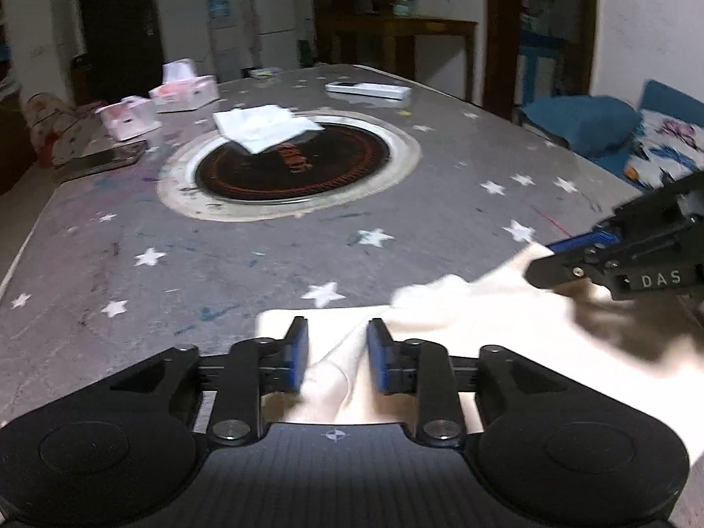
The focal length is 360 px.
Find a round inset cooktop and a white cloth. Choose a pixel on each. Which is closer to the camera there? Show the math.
Round inset cooktop: pixel (317, 162), depth ~ 40.2 cm
White cloth: pixel (263, 127), depth ~ 49.9 cm
Comparison: 40.2 < 49.9
Closer to the camera: round inset cooktop
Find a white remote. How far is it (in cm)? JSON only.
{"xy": [393, 92], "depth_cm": 60.1}
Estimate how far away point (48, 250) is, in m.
0.289
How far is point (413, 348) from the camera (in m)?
0.104
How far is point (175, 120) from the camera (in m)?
0.607
